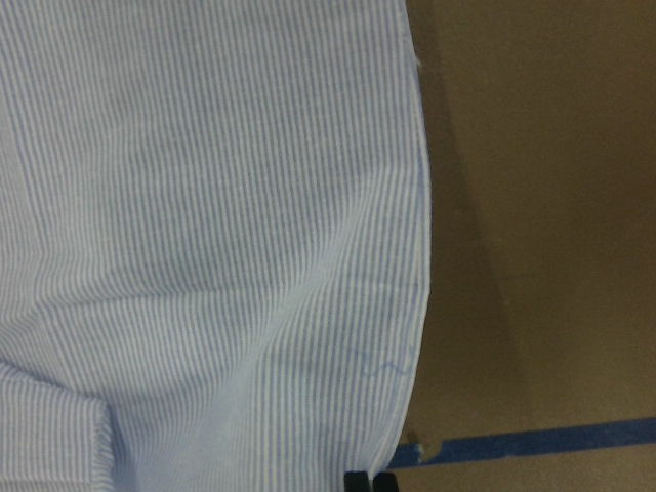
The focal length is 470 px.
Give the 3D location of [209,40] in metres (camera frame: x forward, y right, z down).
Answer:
(0.171, -0.043, -0.074)

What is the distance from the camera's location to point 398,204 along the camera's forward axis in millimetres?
169

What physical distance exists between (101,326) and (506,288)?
0.157 metres

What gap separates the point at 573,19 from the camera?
6.20 inches

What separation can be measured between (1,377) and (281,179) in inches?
5.79

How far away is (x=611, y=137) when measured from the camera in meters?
0.162

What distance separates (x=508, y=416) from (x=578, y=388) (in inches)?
1.08

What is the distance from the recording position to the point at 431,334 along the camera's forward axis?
18.0cm

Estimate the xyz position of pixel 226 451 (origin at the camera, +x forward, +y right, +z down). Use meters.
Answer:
(0.163, -0.036, 0.071)

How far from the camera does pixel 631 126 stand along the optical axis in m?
0.160

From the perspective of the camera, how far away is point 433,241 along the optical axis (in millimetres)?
174

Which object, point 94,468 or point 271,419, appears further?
point 94,468

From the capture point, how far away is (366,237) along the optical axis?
0.169 m

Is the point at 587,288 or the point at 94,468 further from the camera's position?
the point at 94,468

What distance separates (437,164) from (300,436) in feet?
0.339

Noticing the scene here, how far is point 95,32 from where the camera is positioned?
175 millimetres

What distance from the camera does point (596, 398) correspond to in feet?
0.576

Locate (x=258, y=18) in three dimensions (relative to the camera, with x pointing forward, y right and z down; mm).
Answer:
(167, -25, -80)

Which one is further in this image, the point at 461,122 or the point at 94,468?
the point at 94,468

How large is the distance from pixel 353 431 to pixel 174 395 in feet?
0.261

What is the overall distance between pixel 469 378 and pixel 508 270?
44 millimetres
